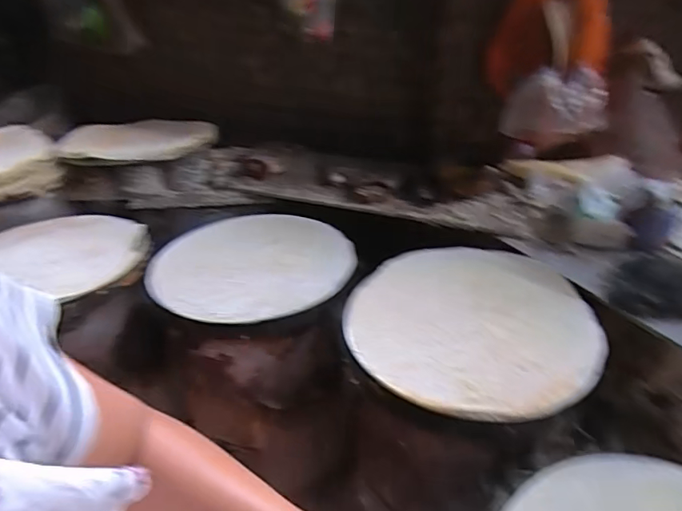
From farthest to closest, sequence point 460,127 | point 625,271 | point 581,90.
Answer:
point 460,127, point 581,90, point 625,271

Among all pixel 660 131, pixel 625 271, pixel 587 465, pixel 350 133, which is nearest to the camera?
pixel 587 465

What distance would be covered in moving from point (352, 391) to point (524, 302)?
0.301m

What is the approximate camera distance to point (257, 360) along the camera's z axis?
0.812m

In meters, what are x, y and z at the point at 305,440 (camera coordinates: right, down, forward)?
(-0.069, 0.366, 0.936)

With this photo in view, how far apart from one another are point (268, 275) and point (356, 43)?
2.976 feet

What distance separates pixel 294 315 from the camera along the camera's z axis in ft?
2.549

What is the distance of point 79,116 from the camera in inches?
74.81

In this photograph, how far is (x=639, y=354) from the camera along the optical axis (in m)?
0.822

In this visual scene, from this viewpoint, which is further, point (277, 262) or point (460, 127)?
point (460, 127)

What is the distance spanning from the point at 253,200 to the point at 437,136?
0.563m

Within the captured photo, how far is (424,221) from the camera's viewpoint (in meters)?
1.003

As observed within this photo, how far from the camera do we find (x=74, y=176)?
3.848ft

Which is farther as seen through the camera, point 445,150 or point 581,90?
point 445,150

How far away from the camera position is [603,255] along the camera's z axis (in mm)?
841

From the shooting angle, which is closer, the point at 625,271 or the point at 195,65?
the point at 625,271

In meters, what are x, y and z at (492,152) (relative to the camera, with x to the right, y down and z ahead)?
(0.410, -0.280, 1.261)

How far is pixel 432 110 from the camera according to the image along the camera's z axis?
138.1 centimetres

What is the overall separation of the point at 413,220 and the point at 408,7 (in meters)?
0.628

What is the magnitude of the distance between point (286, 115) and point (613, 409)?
51.49 inches

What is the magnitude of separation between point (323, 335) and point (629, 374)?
0.550 metres

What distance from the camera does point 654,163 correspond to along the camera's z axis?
1.122 metres

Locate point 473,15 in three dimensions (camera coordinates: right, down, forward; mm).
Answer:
(327, -590, 1145)
